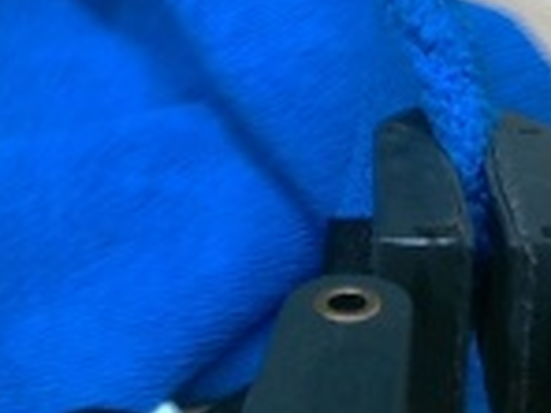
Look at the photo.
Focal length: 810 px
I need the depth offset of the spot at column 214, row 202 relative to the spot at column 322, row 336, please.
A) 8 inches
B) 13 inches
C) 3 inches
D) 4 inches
D)
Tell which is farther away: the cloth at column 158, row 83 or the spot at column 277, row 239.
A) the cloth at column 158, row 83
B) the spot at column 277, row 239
A)
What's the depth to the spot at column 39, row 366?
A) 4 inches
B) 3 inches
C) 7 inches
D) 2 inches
C)
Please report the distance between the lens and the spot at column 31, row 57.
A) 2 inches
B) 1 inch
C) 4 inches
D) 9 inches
D)
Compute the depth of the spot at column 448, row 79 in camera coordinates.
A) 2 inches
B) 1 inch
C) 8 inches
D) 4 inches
D)
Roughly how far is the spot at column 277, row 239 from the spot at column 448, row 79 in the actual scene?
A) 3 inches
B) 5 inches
A)
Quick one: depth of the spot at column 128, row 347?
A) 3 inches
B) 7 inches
B)
